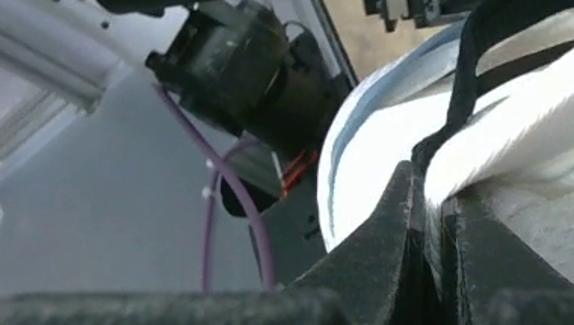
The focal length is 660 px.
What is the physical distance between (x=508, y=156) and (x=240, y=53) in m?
0.36

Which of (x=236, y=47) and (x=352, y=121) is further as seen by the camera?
(x=236, y=47)

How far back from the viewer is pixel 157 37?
461mm

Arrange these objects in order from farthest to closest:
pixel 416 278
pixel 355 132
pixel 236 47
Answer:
pixel 236 47 → pixel 355 132 → pixel 416 278

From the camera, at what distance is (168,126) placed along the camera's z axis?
0.72m

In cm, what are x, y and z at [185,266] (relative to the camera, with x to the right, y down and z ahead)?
(-8.3, 8.8, 60.5)

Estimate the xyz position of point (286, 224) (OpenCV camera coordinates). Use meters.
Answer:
(0.002, 0.048, 0.536)

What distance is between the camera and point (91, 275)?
0.69 metres

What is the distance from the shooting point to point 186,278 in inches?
23.50

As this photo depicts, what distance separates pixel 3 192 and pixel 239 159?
1.318 feet

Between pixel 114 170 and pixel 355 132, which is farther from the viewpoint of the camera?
pixel 114 170

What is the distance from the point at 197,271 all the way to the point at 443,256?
51.3 centimetres

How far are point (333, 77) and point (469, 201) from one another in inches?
18.38

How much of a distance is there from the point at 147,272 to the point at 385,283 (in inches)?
22.66

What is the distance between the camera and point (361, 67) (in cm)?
56.9

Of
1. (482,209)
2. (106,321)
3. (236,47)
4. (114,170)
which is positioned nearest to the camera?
(106,321)

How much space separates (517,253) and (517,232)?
0.133ft

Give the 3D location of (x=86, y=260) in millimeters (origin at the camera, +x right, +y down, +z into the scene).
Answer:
(-187, 93, 707)

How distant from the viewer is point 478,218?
0.339ft

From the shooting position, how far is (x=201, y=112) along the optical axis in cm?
47.5

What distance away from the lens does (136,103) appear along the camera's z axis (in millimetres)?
774

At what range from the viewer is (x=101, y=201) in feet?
2.42

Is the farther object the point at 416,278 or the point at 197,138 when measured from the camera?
the point at 197,138
